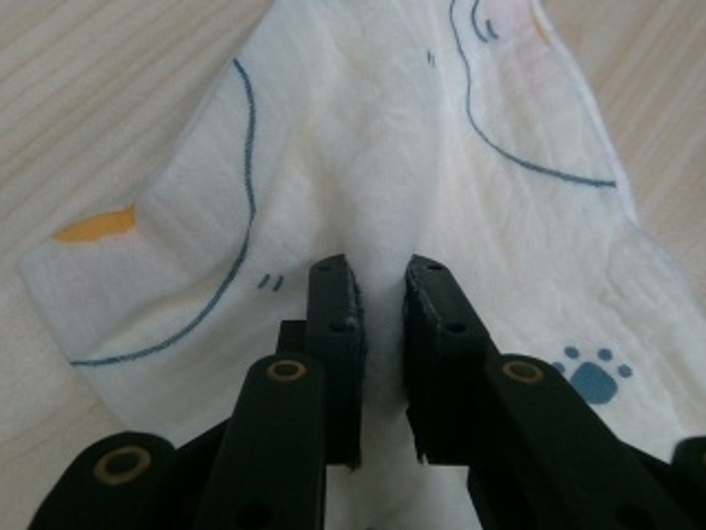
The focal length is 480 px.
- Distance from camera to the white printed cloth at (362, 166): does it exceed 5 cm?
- yes
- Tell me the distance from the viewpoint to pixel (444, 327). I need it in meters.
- approximately 0.078 m
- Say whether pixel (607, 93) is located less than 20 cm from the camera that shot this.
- yes
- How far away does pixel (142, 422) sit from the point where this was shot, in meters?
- approximately 0.088 m
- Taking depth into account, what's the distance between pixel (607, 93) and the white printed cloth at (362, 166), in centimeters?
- approximately 8.7 cm
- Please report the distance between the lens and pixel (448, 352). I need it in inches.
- approximately 3.0 in
